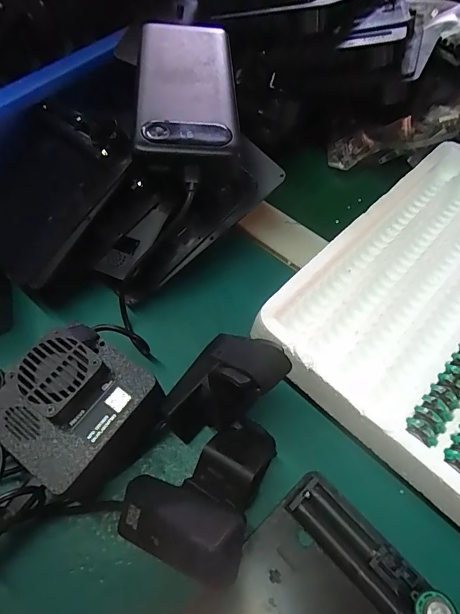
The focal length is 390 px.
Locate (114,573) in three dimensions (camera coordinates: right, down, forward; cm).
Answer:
(-6.4, 14.7, 21.8)

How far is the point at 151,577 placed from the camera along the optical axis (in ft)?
0.71

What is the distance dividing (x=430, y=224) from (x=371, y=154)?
9.7 centimetres

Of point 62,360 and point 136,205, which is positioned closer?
point 62,360

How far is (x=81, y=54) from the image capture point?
1.051 feet

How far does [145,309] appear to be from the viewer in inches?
11.71

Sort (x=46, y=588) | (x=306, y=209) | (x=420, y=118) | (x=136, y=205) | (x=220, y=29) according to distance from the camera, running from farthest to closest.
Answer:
(x=306, y=209)
(x=420, y=118)
(x=220, y=29)
(x=136, y=205)
(x=46, y=588)

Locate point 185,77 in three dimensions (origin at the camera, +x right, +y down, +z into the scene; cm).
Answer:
(-3.2, -16.5, 28.3)

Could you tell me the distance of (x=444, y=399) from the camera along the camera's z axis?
24.1 cm

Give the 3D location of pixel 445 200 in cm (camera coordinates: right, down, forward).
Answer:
(19.4, -9.5, 35.4)

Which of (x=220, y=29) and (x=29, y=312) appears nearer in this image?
(x=29, y=312)

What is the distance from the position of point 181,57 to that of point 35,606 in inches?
14.12

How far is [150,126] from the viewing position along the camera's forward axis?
0.820ft

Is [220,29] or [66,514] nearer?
[66,514]

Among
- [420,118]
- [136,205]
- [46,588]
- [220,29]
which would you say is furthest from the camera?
[420,118]

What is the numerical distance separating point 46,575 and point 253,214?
0.29 meters

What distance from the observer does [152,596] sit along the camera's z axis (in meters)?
0.21

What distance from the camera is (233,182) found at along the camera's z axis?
278mm

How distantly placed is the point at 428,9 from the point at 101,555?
22.99 inches

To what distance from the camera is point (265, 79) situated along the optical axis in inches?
13.80

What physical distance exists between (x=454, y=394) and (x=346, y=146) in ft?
0.83

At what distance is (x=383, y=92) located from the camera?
318 millimetres

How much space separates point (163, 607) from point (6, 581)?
0.285ft
